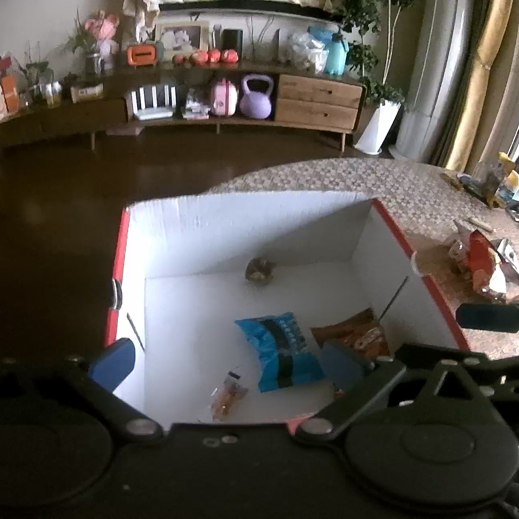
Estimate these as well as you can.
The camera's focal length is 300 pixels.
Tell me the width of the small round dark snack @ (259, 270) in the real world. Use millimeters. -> around 33 mm
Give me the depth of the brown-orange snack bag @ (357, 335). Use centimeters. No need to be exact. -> around 25 cm
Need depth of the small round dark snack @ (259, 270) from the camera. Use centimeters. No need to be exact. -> around 33 cm
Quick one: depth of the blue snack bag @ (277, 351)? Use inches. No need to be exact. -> around 10 in
